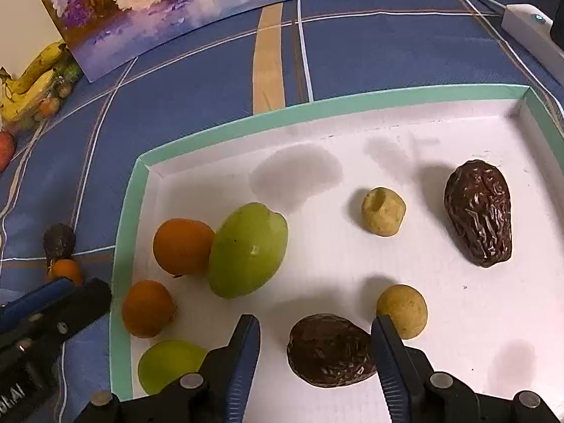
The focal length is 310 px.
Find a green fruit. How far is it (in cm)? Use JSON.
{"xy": [248, 248], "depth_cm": 14.6}
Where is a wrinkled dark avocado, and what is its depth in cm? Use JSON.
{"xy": [327, 350], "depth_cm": 12.5}
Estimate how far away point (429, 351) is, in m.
0.143
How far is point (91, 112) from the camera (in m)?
0.292
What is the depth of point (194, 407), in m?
0.067
